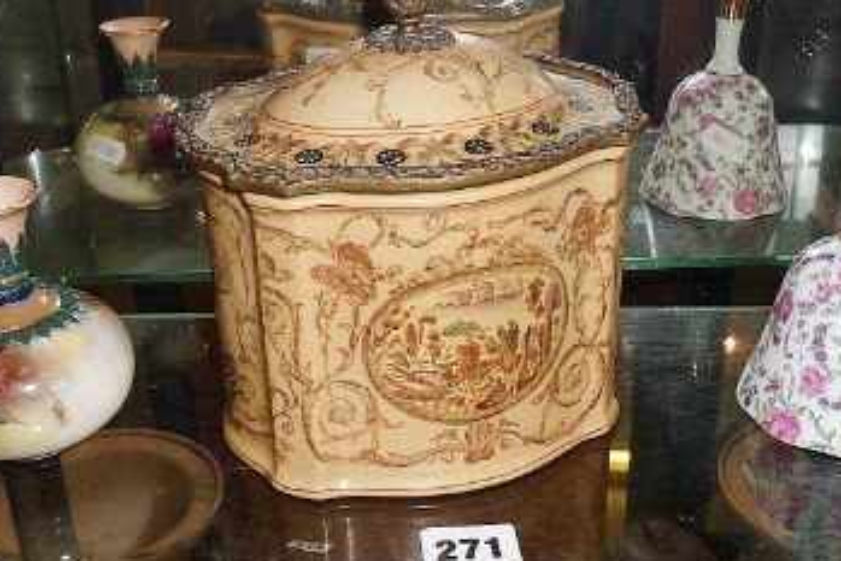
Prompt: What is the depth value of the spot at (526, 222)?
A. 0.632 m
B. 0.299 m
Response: A

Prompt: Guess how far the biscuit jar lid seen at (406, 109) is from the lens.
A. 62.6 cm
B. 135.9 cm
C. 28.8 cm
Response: A

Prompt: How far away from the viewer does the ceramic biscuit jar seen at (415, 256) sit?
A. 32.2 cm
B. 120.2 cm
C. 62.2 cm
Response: C

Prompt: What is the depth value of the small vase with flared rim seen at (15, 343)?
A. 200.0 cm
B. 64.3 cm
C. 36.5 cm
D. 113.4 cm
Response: B

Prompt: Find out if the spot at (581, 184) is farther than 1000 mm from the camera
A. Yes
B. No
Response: B

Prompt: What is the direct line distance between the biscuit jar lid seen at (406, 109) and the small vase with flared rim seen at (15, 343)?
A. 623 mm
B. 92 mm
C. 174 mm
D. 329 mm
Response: C

